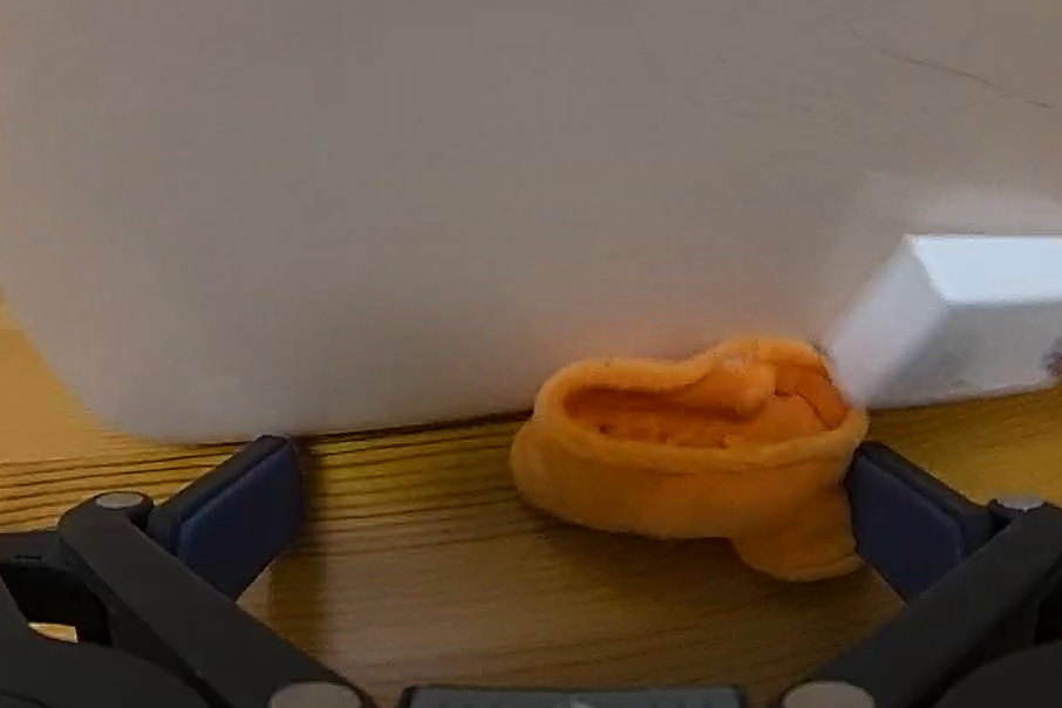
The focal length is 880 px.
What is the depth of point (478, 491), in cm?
15.4
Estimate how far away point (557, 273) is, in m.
0.127
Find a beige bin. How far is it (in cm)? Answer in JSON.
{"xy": [347, 45], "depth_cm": 9.2}
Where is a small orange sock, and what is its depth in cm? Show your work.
Pixel: (732, 441)
Edge pixels: (539, 393), (843, 474)
Apparent span = sqrt((843 - 539)^2 + (474 - 393)^2) = 315 px
Physical span ≈ 5.1 cm
Distance from the camera = focal length * physical span / apparent span = 880 * 5.1 / 315 = 14.2 cm
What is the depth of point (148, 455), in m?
0.156
